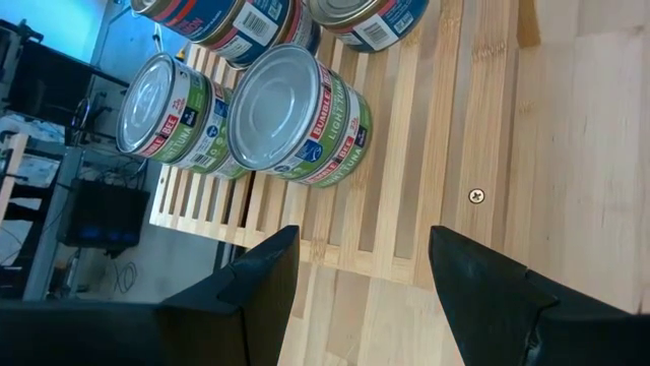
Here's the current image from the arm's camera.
spatial distance the point at column 319, row 195 to the point at column 76, row 151 (inches)	121
direct distance the point at column 13, row 207–the point at column 478, row 343 (inches)	140
nearer to lens (the point at column 13, row 207 / the point at column 319, row 195)	point at column 319, row 195
depth at the point at column 106, row 145 (inches)	123
the point at column 248, row 88 camera depth (inches)	9
